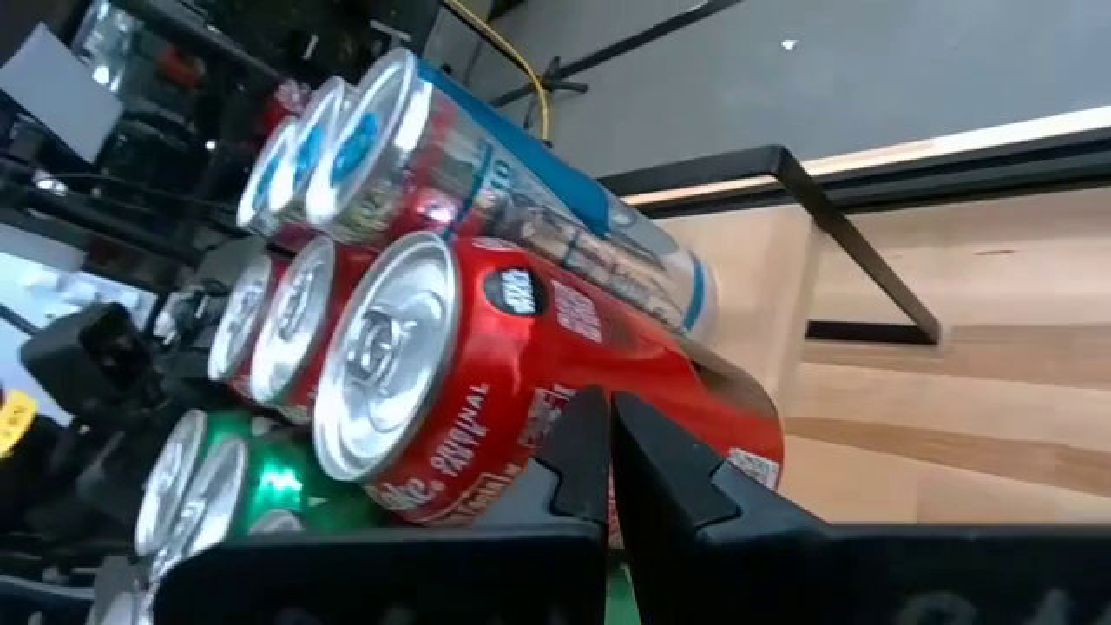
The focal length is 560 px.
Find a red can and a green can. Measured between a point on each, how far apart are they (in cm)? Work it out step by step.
Red can: pixel (479, 332), depth ≈ 11.0 cm
Green can: pixel (202, 427), depth ≈ 21.0 cm
Difference in the image plane ≈ 12.7 cm
Depth difference = 21.0 − 11.0 = 10.0 cm
Straight-line distance = √(difference in the image plane² + depth difference²) = √(12.7² + 10.0²) = 16.2 cm
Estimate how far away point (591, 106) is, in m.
2.203
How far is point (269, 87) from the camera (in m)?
2.269
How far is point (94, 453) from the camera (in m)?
0.318
